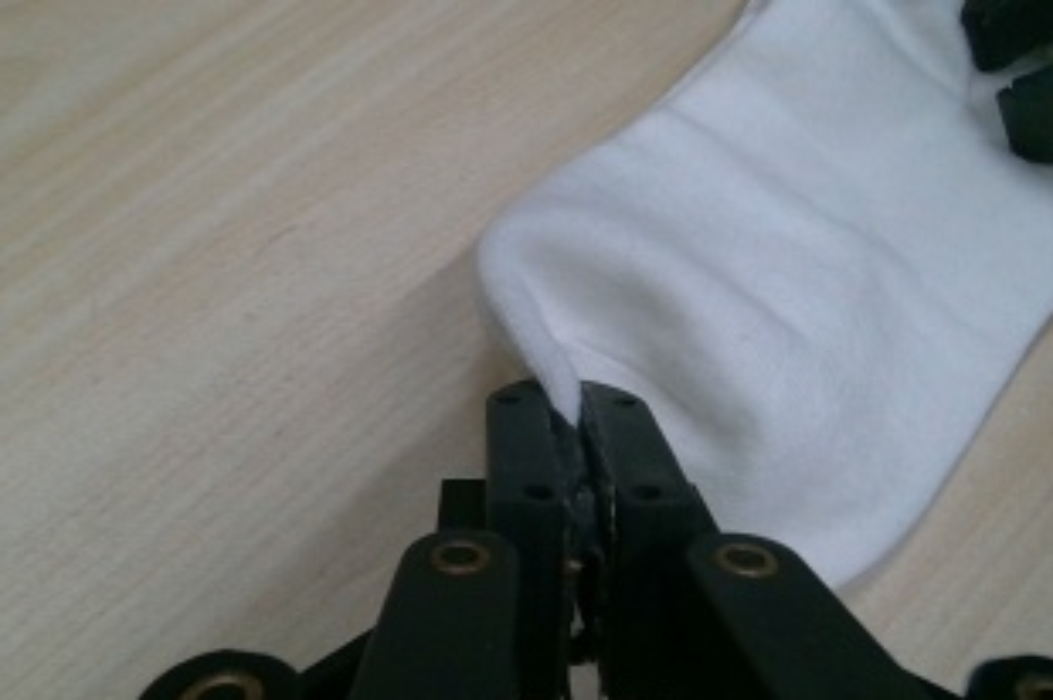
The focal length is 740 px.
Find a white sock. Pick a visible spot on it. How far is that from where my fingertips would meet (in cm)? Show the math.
Where the fingertips would meet: at (566, 450), depth ~ 11.2 cm
White sock: at (796, 263), depth ~ 12.3 cm
Ahead = object depth - fingertip depth = 12.3 - 11.2 = 1.1 cm
Right of the fingertips ~ 4.0 cm
Down from the fingertips ~ -3.1 cm
Distance = sqrt(ahead**2 + right**2 + down**2) = sqrt(1.1**2 + 4.0**2 + (-3.1)**2) = 5.2 cm
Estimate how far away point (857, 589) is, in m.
0.108
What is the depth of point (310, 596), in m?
0.107
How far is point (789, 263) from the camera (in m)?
0.123
